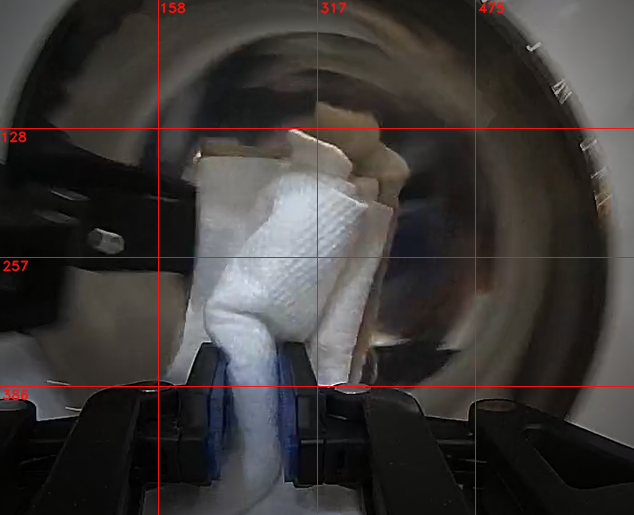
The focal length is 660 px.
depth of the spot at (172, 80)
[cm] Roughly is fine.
13
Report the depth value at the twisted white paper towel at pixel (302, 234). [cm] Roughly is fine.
13
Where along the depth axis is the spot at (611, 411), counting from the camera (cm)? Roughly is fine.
16
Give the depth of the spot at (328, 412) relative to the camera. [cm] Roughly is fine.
11
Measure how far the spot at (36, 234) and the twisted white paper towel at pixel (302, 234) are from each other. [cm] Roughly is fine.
6
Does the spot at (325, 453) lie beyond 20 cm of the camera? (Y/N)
N
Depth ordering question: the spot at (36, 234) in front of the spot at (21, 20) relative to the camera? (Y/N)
Y
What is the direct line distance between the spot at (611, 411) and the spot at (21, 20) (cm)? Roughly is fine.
32
